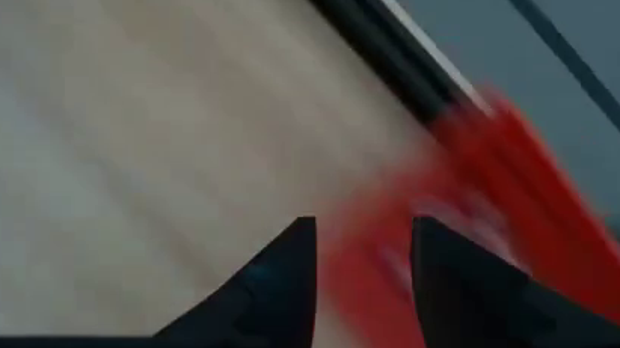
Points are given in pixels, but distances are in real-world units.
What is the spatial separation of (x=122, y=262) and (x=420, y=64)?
17.0 centimetres

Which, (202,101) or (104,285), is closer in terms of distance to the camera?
(104,285)

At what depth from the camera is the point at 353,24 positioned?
245 millimetres

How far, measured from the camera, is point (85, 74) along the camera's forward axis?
0.698 feet

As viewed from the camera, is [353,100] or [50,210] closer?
[50,210]

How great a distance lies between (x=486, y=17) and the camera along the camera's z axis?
125.4 cm

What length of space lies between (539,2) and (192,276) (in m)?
1.366

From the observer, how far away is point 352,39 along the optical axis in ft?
0.839

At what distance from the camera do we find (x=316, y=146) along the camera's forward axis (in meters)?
0.241

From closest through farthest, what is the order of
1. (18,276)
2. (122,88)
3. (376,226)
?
(18,276) < (122,88) < (376,226)

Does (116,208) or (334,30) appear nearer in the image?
(116,208)

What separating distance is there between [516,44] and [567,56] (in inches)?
6.30

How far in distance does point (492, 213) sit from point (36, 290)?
8.42 inches

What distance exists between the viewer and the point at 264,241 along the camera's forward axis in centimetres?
22.7

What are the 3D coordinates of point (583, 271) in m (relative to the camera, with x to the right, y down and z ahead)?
(0.131, 0.047, 0.232)

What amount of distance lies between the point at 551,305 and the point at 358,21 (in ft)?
0.660

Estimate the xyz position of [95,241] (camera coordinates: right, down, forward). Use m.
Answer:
(-0.089, 0.028, 0.205)

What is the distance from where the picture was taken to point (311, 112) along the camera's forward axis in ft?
0.798

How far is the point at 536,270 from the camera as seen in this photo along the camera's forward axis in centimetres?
25.2

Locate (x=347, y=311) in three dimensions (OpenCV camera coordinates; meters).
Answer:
(0.018, 0.065, 0.234)

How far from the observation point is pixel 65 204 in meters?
0.203

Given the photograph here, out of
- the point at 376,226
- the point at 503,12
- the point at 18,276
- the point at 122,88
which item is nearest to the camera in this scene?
the point at 18,276

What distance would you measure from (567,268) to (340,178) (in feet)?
0.392
